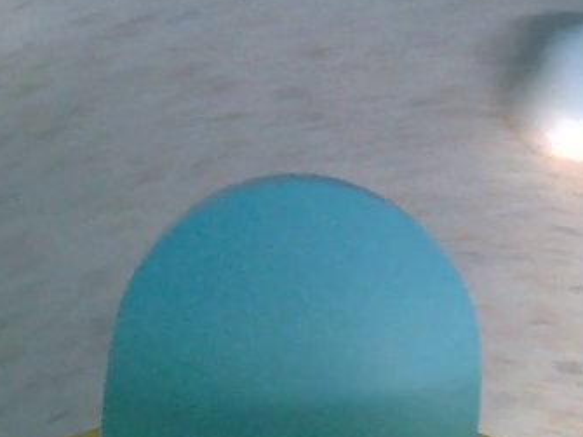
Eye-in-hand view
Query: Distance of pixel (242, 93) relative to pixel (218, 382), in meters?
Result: 0.14 meters
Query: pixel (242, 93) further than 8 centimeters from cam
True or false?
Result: true
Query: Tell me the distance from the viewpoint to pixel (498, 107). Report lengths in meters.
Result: 0.22 meters
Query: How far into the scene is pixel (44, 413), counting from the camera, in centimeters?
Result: 16 centimeters
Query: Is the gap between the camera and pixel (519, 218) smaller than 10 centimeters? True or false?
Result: false
